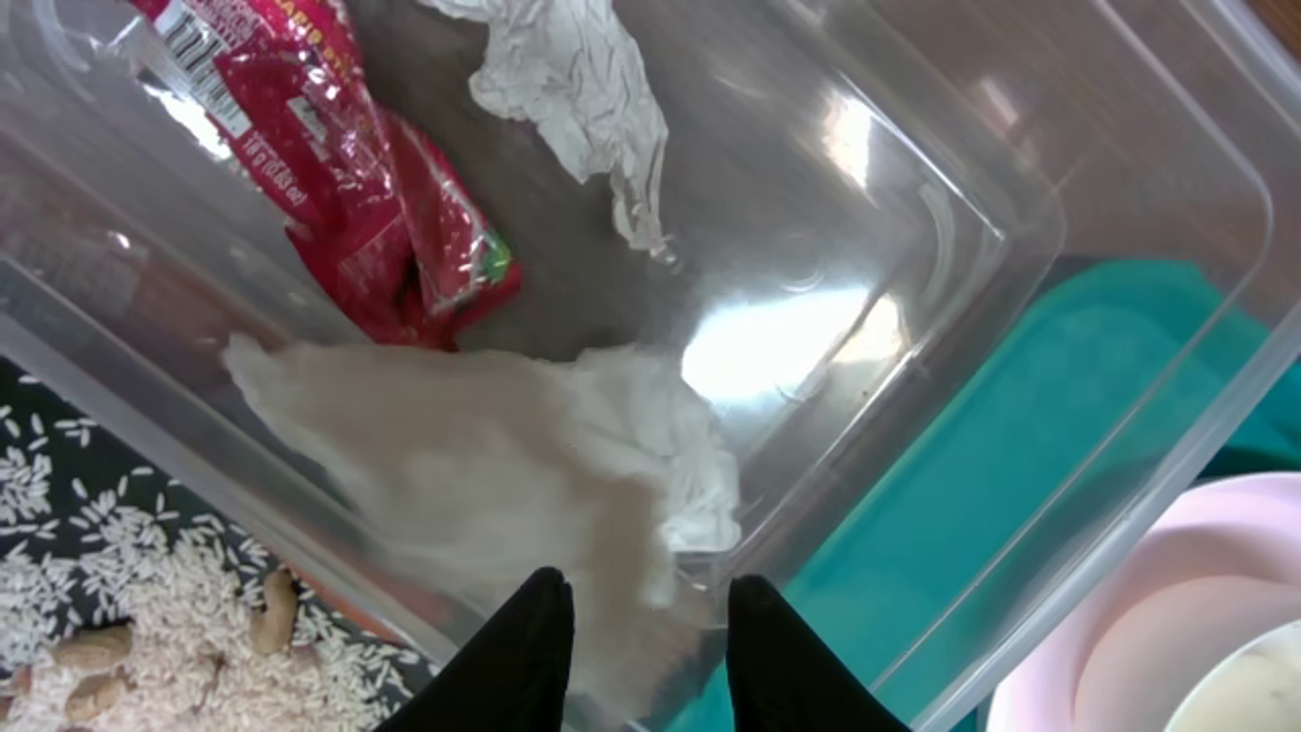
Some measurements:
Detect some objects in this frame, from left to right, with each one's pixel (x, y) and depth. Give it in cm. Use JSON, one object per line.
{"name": "peanut", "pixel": [94, 649], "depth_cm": 22.0}
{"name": "peanut", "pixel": [94, 694], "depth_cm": 22.0}
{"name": "peanut", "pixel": [271, 631], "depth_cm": 22.3}
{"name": "red snack wrapper", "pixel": [383, 220], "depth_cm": 18.3}
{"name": "clear plastic bin", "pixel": [860, 200], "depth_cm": 21.6}
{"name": "teal plastic tray", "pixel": [1084, 352], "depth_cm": 22.6}
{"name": "pink plate", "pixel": [1241, 525], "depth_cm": 23.0}

